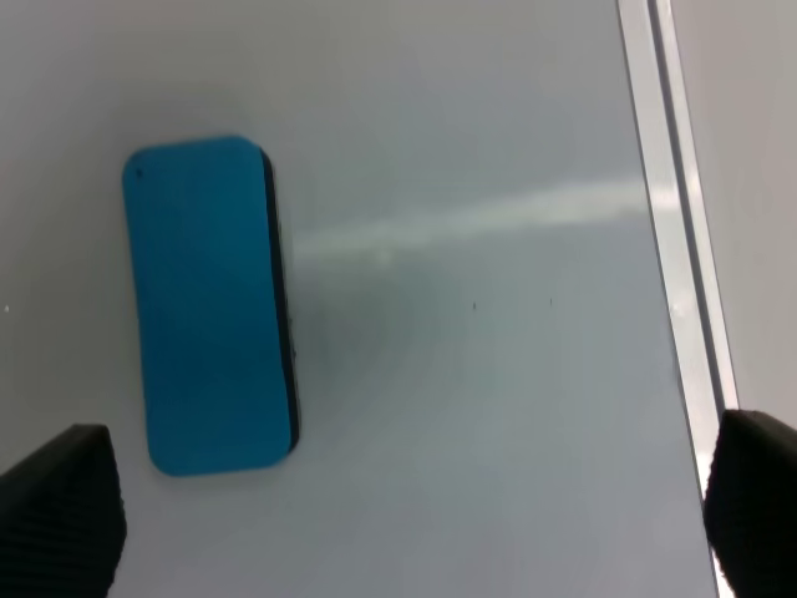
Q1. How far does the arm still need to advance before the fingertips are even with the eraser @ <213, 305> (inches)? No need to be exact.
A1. 5 inches

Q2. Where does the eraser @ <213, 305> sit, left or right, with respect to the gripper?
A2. Left

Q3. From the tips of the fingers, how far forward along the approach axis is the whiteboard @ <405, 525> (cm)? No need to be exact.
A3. 10 centimetres

